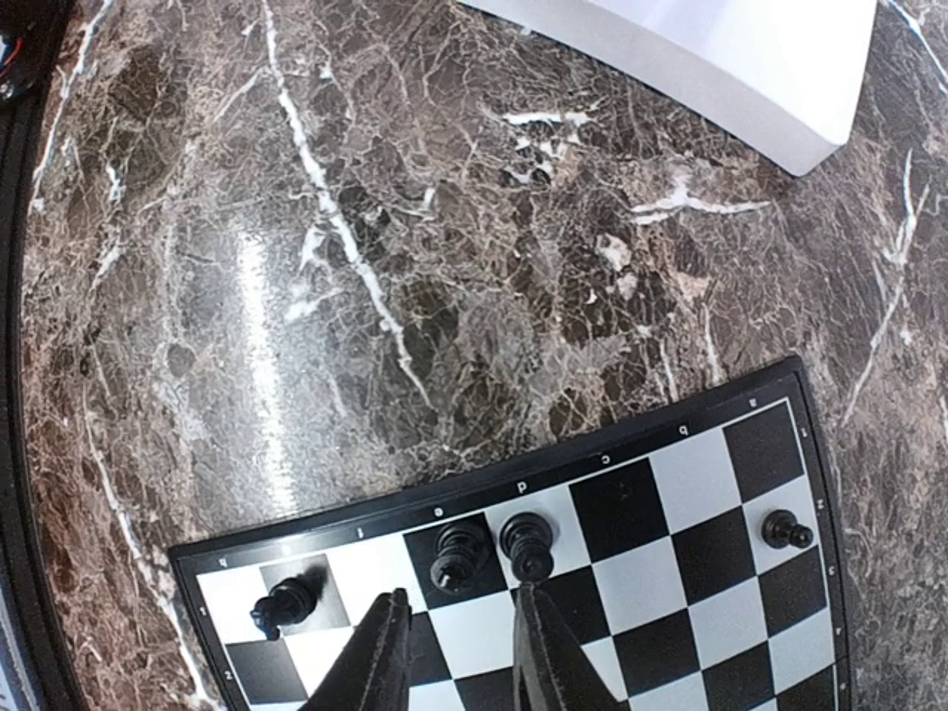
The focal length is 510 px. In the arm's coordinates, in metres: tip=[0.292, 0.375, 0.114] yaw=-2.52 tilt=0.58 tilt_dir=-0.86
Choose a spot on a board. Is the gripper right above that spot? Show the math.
Board: at (692, 615)
Spot straight below the gripper: (475, 535)
Error right in the image ≈ 0.084 m
Error up in the image ≈ -0.039 m
Image right, in the arm's axes = (cos(yaw), sin(yaw)) = (cos(-2.52), sin(-2.52)) = (-0.813, -0.582)
Image up, in the arm's axes = (-sin(yaw), cos(yaw)) = (0.582, -0.813)
Move = error right × image right + error up × image up = 0.084 × (-0.813, -0.582) + (-0.039) × (0.582, -0.813) = (-0.091, -0.017) m
Goal = tip + move = (0.292, 0.375) + (-0.091, -0.017) = (0.201, 0.358) m
Length of the move = √((-0.091)² + (-0.017)²) = 0.093 m
Lined up (within 0.02 m)? 0.093 ≥ 0.02, so no
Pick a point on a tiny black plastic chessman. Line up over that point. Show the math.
Tiny black plastic chessman: at (781, 532)
Spot straight below the gripper: (475, 535)
Error right in the image ≈ 0.116 m
Error up in the image ≈ -0.007 m
Image right, in the arm's axes = (cos(yaw), sin(yaw)) = (cos(-2.52), sin(-2.52)) = (-0.813, -0.582)
Image up, in the arm's axes = (-sin(yaw), cos(yaw)) = (0.582, -0.813)
Move = error right × image right + error up × image up = 0.116 × (-0.813, -0.582) + (-0.007) × (0.582, -0.813) = (-0.098, -0.062) m
Goal = tip + move = (0.292, 0.375) + (-0.098, -0.062) = (0.194, 0.313) m
Length of the move = √((-0.098)² + (-0.062)²) = 0.116 m
Already lined up (within 0.02 m)? 0.116 ≥ 0.02, so no
